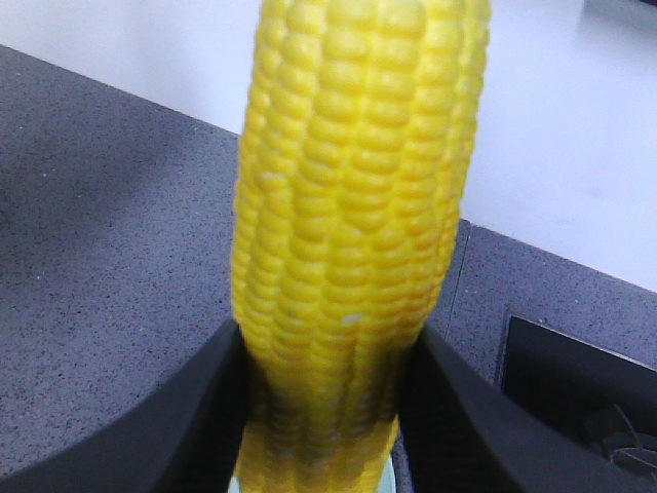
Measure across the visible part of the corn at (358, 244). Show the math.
Real size ≈ 4.2 cm
Endpoints: (236, 227), (449, 258)
Size in the image = √((449 - 236)² + (258 - 227)²) = 215 px
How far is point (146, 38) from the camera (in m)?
0.509
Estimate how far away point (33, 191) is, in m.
0.472
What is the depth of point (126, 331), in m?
0.406
